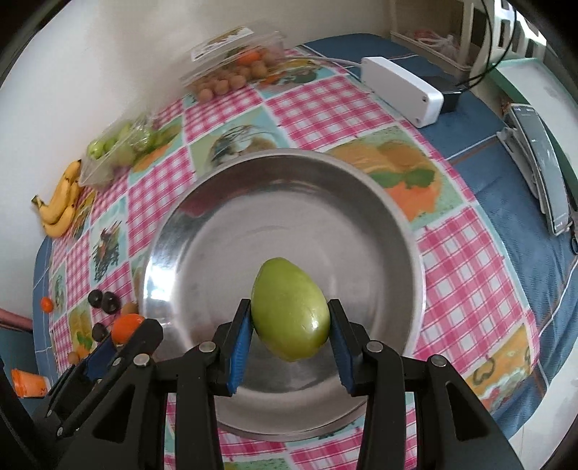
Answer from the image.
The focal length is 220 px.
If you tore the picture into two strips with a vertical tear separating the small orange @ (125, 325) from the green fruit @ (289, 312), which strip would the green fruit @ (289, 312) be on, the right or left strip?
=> Right
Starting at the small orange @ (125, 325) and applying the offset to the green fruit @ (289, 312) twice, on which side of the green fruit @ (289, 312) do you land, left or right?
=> Right
